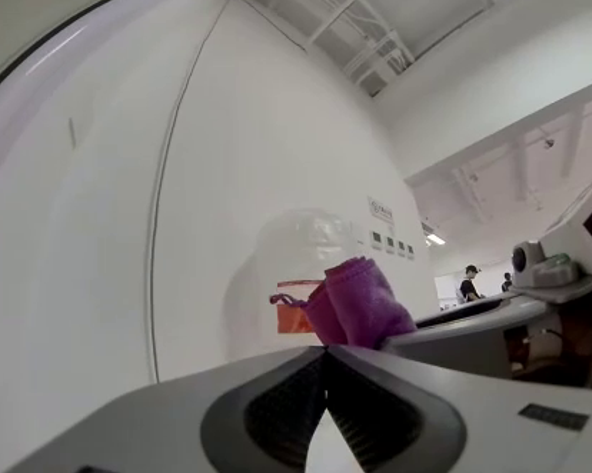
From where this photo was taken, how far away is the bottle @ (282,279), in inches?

Close to 17.2 in.

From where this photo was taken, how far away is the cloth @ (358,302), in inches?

Close to 5.1 in.

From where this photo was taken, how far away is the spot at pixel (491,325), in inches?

Close to 3.1 in.

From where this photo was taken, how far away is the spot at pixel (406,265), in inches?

Close to 46.8 in.

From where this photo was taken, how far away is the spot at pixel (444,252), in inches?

Close to 218.9 in.

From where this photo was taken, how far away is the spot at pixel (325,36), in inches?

Close to 63.3 in.

